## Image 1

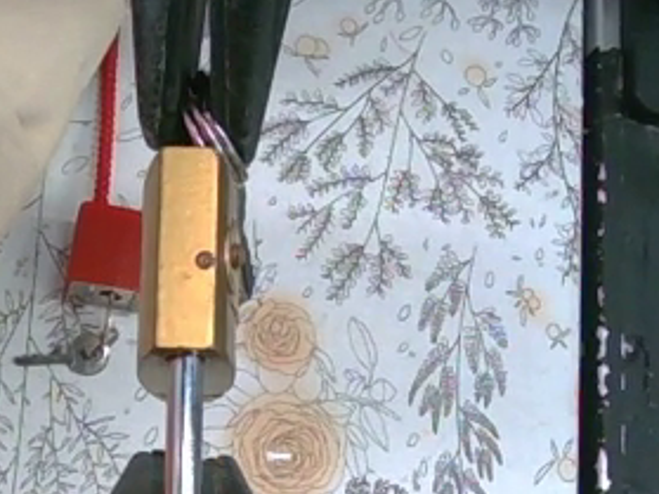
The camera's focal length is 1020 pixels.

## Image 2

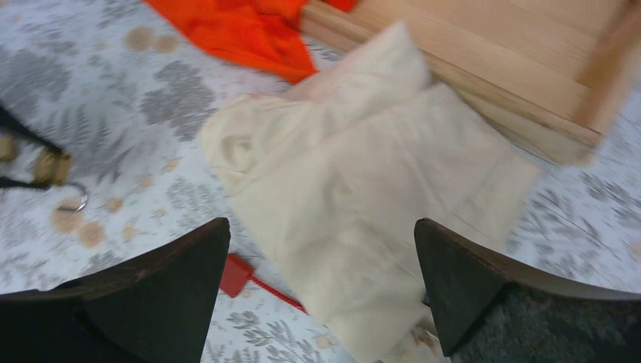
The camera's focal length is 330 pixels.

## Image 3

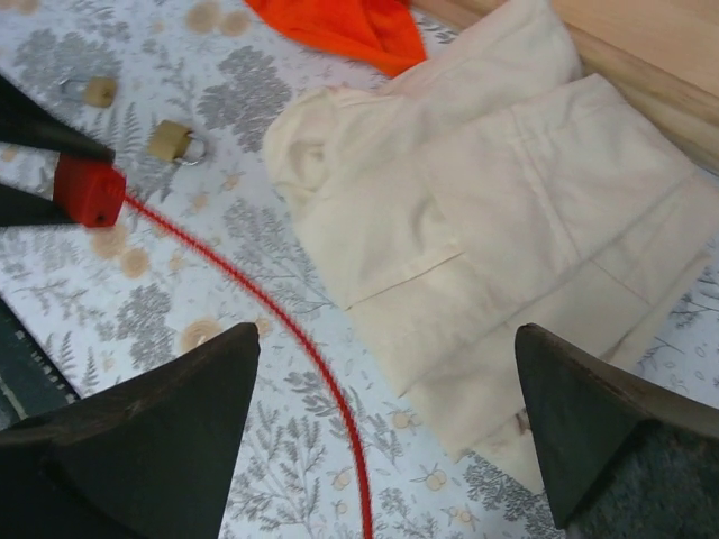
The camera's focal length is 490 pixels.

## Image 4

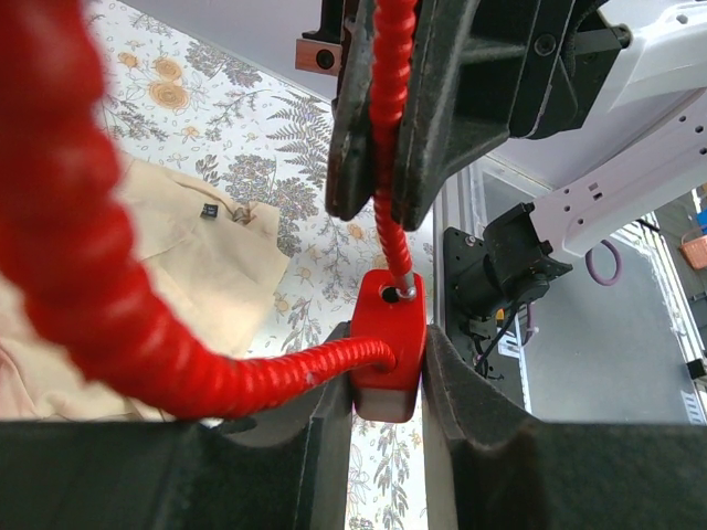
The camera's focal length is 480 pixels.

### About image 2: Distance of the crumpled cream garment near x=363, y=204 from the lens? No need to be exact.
269 millimetres

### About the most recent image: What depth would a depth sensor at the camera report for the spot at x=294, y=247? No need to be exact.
505 millimetres

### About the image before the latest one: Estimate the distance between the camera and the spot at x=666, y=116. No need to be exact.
307 millimetres

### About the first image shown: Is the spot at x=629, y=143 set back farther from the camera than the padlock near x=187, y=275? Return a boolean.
true

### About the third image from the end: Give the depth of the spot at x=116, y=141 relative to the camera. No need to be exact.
388 millimetres

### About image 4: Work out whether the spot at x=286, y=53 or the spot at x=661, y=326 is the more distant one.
the spot at x=661, y=326

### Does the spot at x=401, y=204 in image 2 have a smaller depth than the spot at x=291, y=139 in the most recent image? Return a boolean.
true

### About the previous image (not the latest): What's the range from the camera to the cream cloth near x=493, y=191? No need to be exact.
295 millimetres

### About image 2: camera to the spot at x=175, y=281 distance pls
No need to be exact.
97 millimetres

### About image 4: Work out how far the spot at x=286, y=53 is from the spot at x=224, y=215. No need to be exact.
305 millimetres

